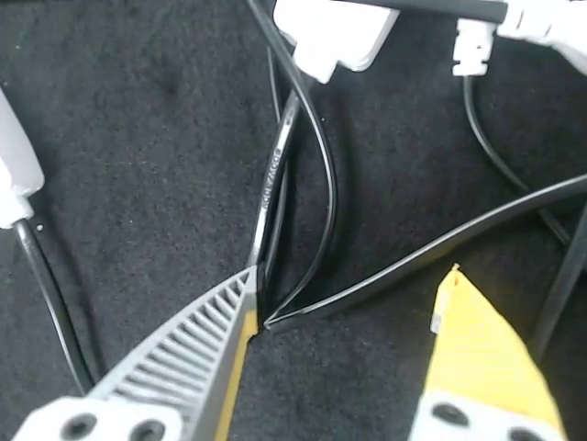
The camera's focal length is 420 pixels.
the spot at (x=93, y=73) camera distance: 5.6 inches
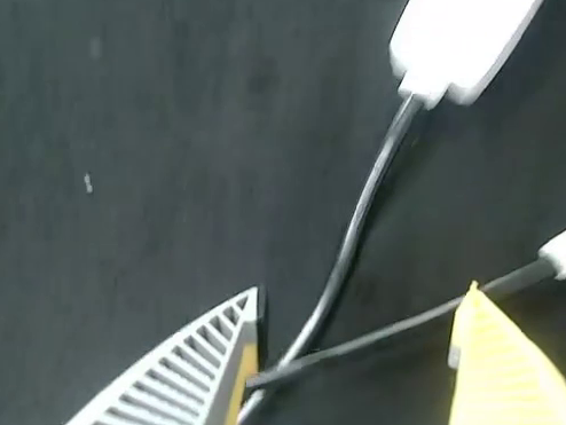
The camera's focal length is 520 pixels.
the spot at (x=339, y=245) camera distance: 6.0 inches
